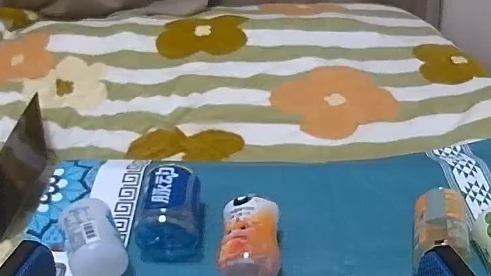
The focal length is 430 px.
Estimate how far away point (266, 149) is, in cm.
85.0
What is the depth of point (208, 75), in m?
1.06
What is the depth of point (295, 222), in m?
0.46
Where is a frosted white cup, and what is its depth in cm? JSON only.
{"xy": [93, 240], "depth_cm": 37.4}
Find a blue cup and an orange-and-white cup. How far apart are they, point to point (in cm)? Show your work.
Blue cup: pixel (170, 212), depth ≈ 40.4 cm
Orange-and-white cup: pixel (251, 246), depth ≈ 37.1 cm
Difference in the image plane ≈ 8.0 cm
Depth difference = 40.4 - 37.1 = 3.3 cm
Straight-line distance = √(difference in the image plane² + depth difference²) = √(8.0² + 3.3²) = 8.7 cm
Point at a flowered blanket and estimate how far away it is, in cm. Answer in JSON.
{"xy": [213, 72], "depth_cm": 107.1}
